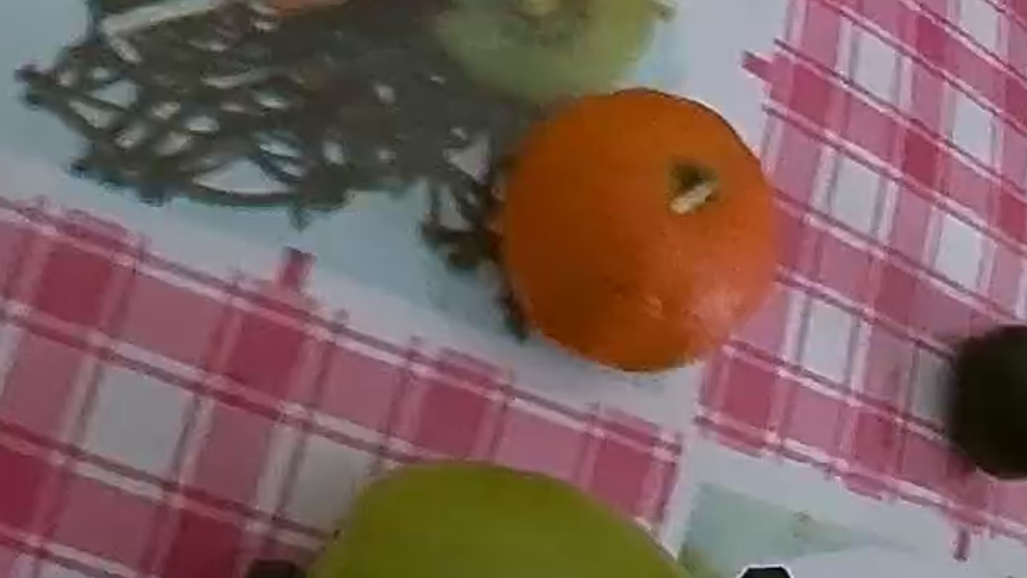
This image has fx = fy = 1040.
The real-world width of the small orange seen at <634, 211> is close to 35 millimetres.
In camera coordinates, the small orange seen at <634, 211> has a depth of 122 millimetres.
